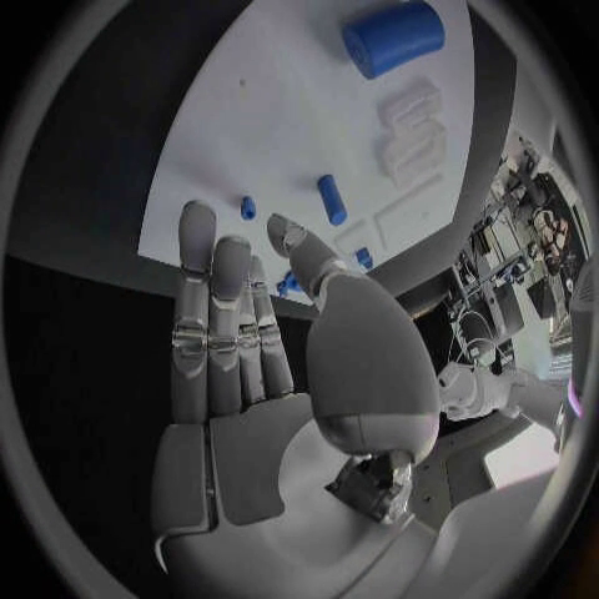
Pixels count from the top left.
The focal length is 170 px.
whats closer to the camera the surface at (262, 243) or the surface at (377, 233)
1. the surface at (262, 243) 2. the surface at (377, 233)
=> 1.
From this vantage point, how far off is the surface at (394, 185)?
1. 15.4 centimetres 2. 53.8 centimetres 3. 28.8 centimetres
=> 1.
how far between the surface at (287, 142) and the surface at (262, 243)
1. 5.3 centimetres 2. 10.8 centimetres
=> 2.
Give the depth of the surface at (406, 260) relative to the camera.
1. 25.2 centimetres 2. 36.2 centimetres
=> 2.
How far does the camera sit from the surface at (331, 190)?
1. 6.7 centimetres 2. 3.4 centimetres 3. 12.9 centimetres
=> 3.
